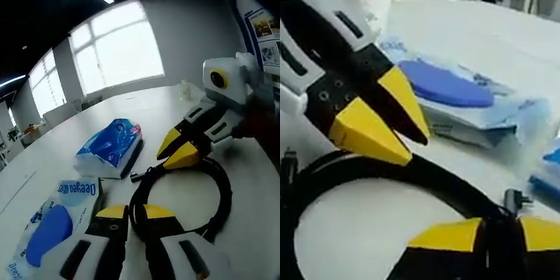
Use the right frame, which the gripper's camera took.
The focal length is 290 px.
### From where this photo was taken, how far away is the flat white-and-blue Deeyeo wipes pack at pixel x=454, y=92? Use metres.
0.260 metres

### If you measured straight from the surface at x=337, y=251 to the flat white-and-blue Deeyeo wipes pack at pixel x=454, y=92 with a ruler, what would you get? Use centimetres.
17.4 centimetres

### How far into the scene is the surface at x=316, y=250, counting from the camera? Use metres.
0.134 metres

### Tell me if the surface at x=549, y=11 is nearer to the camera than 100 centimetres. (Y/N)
N

